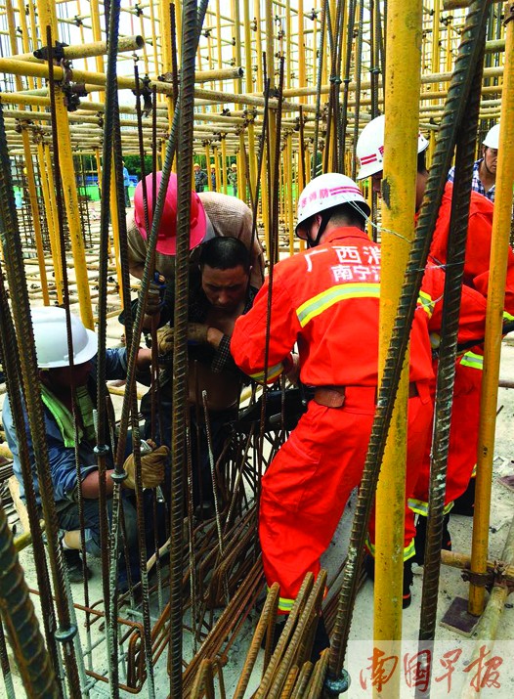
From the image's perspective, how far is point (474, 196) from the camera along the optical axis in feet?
9.69

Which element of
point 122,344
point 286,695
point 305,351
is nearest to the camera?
point 286,695

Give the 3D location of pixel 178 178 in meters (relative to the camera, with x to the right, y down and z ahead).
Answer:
(-0.16, -0.35, 1.11)

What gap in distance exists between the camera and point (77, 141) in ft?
26.3

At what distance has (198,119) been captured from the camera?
4.08 m

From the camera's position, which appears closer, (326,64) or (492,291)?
(492,291)

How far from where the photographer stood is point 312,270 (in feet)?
7.86

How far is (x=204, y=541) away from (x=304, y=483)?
74 cm

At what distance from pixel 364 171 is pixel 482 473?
1.71m

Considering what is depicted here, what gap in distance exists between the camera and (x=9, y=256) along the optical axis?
1.10 meters

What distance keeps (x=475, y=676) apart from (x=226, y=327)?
2120mm

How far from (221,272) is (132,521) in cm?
143

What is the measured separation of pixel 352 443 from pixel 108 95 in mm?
1633

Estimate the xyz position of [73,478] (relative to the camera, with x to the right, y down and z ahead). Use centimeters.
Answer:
(-87, 61, 260)

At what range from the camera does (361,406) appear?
230cm

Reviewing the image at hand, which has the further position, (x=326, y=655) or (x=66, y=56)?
(x=66, y=56)

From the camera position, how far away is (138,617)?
8.90ft

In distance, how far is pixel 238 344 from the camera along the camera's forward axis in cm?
254

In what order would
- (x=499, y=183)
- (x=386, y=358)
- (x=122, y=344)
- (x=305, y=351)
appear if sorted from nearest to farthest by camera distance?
(x=386, y=358), (x=499, y=183), (x=305, y=351), (x=122, y=344)

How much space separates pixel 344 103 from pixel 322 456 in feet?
6.02

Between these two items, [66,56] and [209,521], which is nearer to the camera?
[66,56]

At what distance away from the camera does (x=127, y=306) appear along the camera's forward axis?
62.9 inches

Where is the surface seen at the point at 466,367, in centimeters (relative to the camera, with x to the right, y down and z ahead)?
(116, 10, 303)
